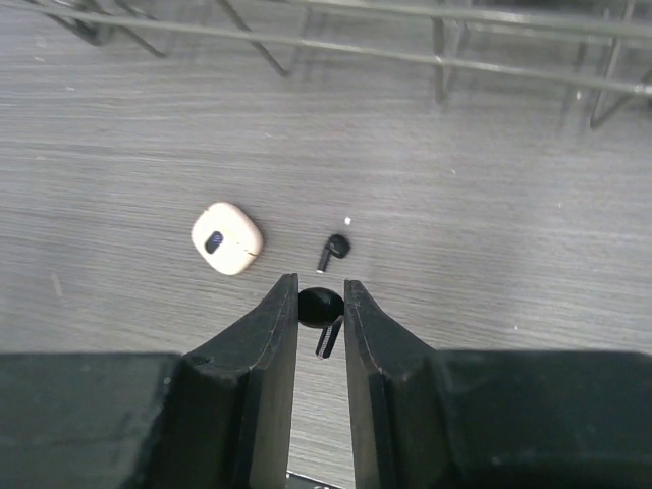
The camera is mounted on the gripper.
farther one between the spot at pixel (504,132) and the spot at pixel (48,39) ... spot at pixel (48,39)
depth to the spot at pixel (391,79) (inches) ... 11
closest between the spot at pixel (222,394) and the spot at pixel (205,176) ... spot at pixel (222,394)
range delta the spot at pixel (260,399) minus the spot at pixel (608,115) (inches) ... -7
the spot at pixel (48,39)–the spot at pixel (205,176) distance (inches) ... 9
